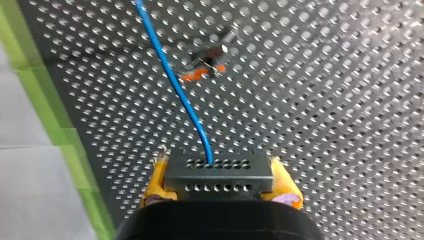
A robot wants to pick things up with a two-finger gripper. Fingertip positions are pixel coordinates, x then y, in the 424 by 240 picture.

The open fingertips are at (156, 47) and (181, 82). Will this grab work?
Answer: No

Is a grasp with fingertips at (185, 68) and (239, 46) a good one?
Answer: Yes

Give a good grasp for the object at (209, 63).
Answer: [[199, 40], [226, 75]]

